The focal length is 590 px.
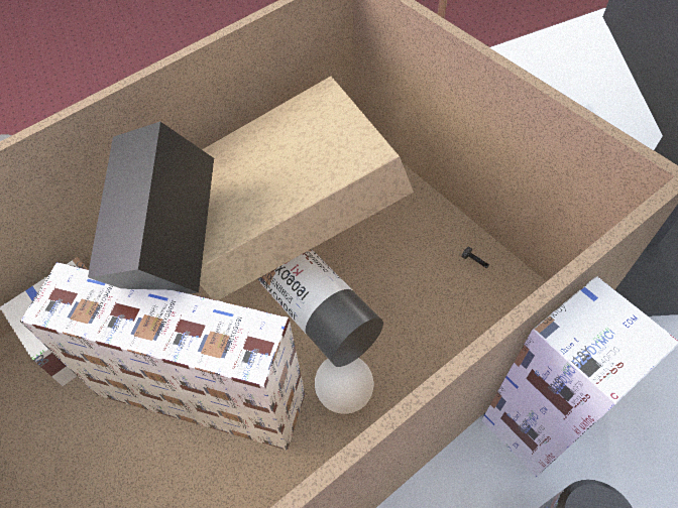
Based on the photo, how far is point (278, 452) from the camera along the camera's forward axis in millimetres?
560

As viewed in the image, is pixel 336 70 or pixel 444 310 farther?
pixel 336 70

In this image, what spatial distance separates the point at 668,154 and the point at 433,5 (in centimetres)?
203.1

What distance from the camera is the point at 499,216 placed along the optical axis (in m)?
0.658

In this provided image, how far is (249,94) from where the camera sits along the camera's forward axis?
641mm

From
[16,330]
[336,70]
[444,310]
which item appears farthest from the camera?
[336,70]

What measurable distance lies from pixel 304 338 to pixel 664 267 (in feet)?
1.307

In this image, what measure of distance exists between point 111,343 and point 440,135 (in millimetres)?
414

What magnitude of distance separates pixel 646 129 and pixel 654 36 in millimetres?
158

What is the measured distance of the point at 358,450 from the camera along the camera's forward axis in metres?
0.347

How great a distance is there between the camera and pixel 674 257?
662 mm

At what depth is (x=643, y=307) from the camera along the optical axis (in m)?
0.628

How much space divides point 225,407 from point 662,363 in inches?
17.12

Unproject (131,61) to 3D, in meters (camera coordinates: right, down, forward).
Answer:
(-0.817, -0.757, 2.277)

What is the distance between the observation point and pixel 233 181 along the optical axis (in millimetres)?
547

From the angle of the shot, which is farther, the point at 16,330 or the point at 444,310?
the point at 444,310

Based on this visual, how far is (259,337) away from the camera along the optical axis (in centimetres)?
44.1

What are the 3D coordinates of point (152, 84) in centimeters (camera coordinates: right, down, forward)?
(-17.7, -16.1, 54.9)

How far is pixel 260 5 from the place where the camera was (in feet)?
8.042

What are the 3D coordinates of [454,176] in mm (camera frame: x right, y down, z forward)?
(133, -89, 685)

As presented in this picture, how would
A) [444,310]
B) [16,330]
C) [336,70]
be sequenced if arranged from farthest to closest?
[336,70]
[444,310]
[16,330]

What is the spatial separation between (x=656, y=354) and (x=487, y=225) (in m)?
0.308
